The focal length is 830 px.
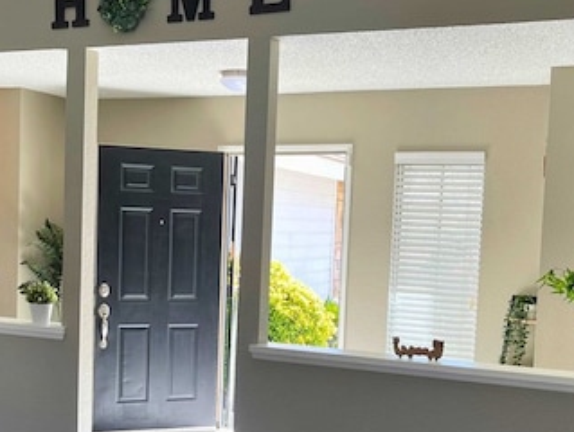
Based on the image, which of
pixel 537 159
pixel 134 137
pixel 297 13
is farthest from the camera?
pixel 134 137

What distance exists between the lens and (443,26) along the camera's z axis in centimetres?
375

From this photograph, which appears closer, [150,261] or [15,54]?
[15,54]

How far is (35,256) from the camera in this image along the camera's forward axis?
6.31 m

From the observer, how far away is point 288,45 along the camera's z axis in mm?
4239

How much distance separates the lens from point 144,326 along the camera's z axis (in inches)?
227

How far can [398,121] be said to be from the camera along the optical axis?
5805mm

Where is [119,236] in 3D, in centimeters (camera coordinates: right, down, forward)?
(-116, 14, 568)

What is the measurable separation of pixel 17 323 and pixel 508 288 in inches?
123

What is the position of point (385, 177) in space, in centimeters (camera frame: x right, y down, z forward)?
(68, -26, 584)

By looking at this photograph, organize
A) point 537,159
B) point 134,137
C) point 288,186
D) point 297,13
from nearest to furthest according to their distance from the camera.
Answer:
1. point 297,13
2. point 537,159
3. point 134,137
4. point 288,186

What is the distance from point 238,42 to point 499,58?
1.38 meters

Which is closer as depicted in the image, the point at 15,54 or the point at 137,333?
the point at 15,54

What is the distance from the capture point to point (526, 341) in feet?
16.6

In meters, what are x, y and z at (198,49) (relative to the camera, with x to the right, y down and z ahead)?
(-0.46, -0.86, 4.39)

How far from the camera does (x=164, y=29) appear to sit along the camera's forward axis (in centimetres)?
425

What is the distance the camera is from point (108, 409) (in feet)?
18.4

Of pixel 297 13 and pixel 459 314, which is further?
pixel 459 314

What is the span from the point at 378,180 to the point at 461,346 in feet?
4.17

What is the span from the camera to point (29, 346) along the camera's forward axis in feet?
14.5

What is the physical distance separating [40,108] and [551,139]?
377 centimetres

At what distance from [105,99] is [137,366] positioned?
84.8 inches

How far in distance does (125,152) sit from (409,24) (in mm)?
2525
